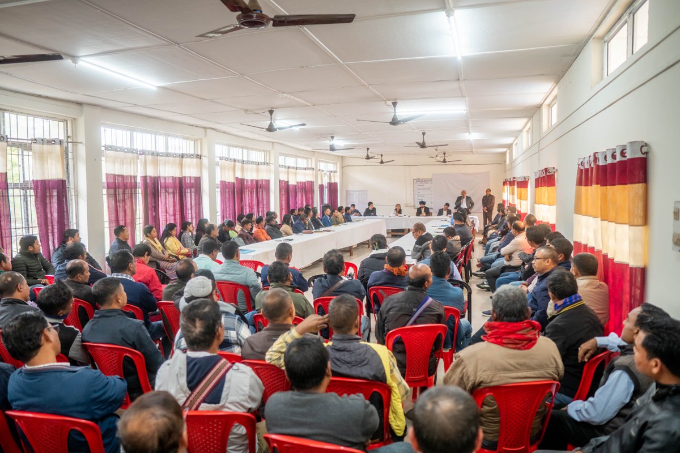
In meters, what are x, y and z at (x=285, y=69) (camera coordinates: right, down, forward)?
(-0.59, -1.72, 4.68)

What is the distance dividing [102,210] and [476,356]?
6.64 meters

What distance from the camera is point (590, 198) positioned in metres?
3.70

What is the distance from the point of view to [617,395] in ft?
5.76

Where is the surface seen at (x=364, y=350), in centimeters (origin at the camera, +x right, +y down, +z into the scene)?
(11, 56, 193)

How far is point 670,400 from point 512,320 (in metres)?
0.76

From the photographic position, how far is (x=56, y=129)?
634 centimetres

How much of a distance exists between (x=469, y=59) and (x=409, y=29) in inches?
47.0

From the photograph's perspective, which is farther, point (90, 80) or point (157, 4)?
point (90, 80)

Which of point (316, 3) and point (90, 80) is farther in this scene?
point (90, 80)

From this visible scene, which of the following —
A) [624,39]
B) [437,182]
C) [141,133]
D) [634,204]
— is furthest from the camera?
[437,182]

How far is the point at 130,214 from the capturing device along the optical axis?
292 inches

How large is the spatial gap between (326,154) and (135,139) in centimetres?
915

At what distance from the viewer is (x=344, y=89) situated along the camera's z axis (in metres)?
5.68

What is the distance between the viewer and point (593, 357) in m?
2.16

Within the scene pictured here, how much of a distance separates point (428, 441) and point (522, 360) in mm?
983

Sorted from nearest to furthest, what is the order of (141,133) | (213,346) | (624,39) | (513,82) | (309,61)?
(213,346) → (624,39) → (309,61) → (513,82) → (141,133)

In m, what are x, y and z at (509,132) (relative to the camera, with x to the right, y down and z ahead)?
(4.08, -2.27, 10.28)

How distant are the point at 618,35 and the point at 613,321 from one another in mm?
2380

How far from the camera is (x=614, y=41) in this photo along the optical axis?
370 cm

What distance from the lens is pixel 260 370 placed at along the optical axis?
83.5 inches

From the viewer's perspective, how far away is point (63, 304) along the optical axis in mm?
2480
